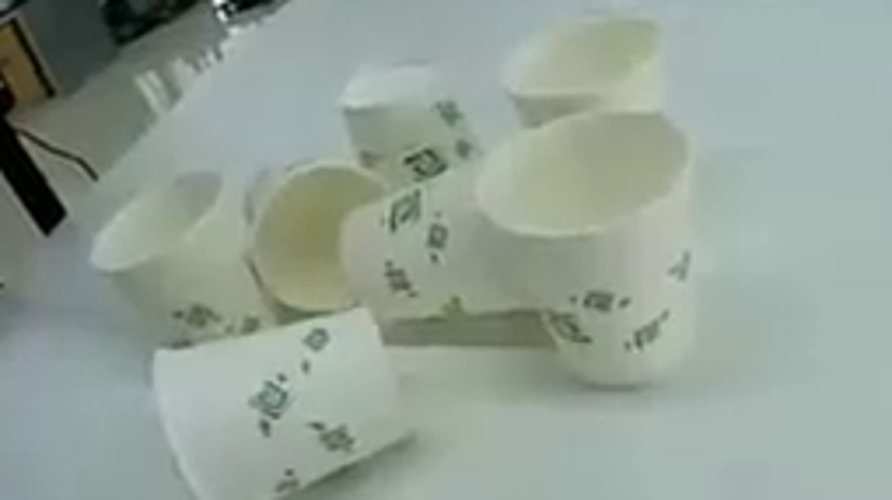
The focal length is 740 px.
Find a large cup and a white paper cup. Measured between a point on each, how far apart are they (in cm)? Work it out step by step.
Large cup: at (407, 124), depth ≈ 35.1 cm
White paper cup: at (281, 407), depth ≈ 24.5 cm
Difference in the image plane ≈ 11.4 cm
Depth difference = 35.1 − 24.5 = 10.6 cm
Total distance = √(difference in the image plane² + depth difference²) = √(11.4² + 10.6²) = 15.6 cm
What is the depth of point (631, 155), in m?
0.27
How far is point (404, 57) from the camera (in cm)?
64.1
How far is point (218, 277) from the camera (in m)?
0.32
